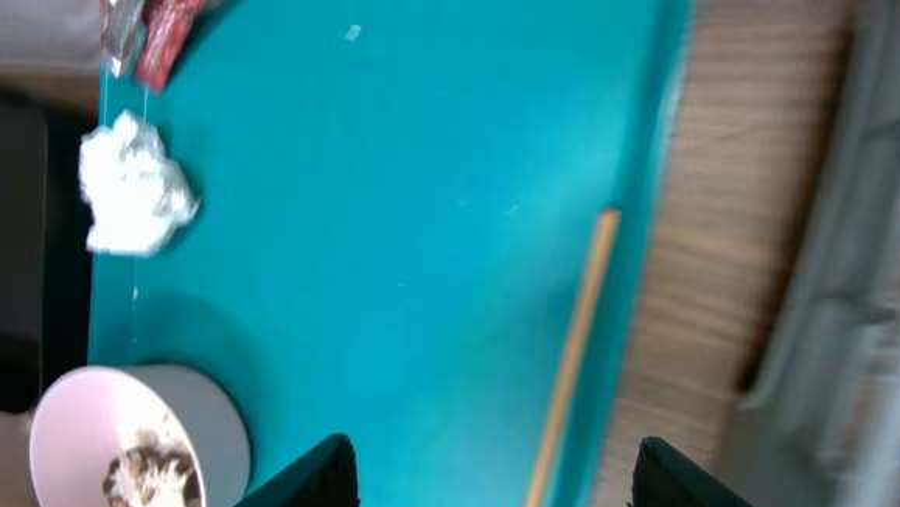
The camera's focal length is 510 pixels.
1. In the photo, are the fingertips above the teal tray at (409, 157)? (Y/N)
N
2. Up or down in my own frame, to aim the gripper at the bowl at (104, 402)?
down
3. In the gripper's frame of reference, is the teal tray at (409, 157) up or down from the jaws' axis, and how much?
up: 0.8 in
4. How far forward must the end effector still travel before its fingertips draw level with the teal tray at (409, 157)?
7.1 in
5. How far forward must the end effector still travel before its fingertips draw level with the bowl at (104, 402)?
6.2 in
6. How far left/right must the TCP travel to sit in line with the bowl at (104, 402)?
left: 8.8 in
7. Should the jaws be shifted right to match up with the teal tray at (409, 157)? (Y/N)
N
